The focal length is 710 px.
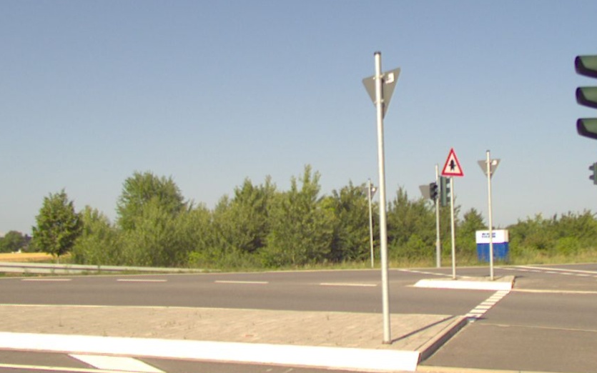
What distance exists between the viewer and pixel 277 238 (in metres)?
39.3

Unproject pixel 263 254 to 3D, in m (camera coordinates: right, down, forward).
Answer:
(-1.93, 3.60, 38.85)

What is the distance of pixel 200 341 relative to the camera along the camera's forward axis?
839 centimetres

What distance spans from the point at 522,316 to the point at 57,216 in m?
31.1

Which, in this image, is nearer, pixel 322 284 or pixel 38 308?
pixel 38 308

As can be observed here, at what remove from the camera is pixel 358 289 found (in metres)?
17.8

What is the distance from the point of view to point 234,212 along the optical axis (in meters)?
40.7

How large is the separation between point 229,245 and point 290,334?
31.6 meters

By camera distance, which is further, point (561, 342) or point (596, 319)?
point (596, 319)

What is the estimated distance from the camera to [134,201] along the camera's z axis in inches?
2934

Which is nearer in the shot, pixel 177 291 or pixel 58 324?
pixel 58 324

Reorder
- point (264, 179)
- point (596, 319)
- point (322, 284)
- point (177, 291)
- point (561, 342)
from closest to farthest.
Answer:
point (561, 342), point (596, 319), point (177, 291), point (322, 284), point (264, 179)

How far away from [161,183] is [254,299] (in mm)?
60970

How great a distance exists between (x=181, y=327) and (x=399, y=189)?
43377mm

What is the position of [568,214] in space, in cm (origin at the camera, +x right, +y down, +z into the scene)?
(2461, 248, 6540)

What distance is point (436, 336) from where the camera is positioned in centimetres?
860

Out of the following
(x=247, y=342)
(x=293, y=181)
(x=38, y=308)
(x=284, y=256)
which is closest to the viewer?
(x=247, y=342)

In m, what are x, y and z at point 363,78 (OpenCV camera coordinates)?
(0.76, -1.21, 8.42)

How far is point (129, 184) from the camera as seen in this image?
7397 centimetres

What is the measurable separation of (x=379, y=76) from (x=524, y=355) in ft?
11.4

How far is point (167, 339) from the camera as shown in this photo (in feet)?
27.8

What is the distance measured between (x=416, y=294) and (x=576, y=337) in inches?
280

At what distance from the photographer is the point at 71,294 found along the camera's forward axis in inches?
658
